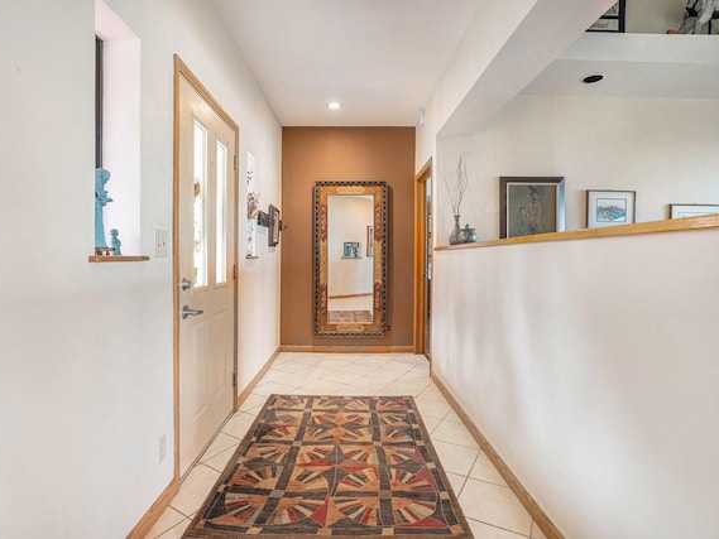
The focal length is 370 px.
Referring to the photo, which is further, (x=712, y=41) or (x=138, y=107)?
(x=712, y=41)

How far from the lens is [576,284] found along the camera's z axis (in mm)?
1357

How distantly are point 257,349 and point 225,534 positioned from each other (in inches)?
75.7

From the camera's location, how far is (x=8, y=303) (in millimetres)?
836

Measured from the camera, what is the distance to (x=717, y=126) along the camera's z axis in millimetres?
3272

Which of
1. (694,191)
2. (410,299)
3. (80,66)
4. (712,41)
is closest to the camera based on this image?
(80,66)

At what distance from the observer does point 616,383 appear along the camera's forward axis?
116 cm

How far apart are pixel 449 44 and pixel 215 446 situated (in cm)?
311

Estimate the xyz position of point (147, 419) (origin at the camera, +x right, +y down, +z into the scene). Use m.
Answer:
(-0.87, 0.62, 1.47)

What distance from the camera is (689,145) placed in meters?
3.27

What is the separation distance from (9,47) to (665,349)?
1785 mm

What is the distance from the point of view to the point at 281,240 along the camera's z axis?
4359 mm

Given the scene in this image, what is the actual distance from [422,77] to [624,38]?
54.6 inches

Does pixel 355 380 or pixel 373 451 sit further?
pixel 355 380

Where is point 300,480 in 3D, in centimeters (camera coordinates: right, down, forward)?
(-30, 106, 184)

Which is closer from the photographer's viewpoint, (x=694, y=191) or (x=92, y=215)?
(x=92, y=215)

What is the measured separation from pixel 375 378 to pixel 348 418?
37.3 inches

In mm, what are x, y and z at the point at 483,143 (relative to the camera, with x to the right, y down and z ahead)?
(1085, -1114, 3279)

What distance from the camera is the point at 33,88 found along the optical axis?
0.90m

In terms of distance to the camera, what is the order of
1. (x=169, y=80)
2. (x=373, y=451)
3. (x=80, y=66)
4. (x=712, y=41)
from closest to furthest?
(x=80, y=66), (x=169, y=80), (x=373, y=451), (x=712, y=41)

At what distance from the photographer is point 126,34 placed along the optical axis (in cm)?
134

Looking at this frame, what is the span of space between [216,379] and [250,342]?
2.66ft

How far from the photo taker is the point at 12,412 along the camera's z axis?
853mm
